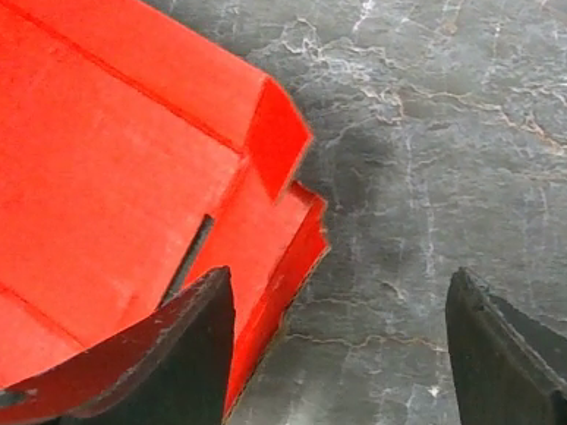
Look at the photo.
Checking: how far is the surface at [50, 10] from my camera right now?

Roughly 19.1 cm

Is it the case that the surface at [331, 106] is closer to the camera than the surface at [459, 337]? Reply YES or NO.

NO

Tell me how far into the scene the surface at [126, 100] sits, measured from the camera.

Roughly 18.7 cm

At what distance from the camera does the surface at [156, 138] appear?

Roughly 18.4 cm

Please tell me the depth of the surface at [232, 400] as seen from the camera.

Roughly 18.0 cm

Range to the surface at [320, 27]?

Roughly 19.2 cm

